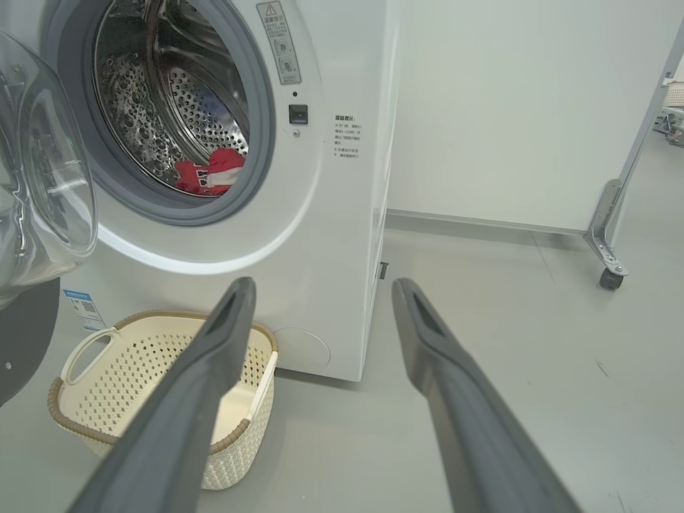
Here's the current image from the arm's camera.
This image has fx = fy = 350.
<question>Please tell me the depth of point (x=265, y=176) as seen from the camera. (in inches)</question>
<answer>16.9</answer>
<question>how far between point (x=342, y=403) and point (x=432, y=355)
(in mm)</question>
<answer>551</answer>
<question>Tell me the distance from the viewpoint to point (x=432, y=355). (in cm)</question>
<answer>7.8</answer>
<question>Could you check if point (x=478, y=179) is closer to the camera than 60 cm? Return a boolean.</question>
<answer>False</answer>
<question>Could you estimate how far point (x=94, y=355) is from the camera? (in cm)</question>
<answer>48.3</answer>
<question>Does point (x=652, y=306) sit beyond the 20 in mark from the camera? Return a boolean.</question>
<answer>True</answer>
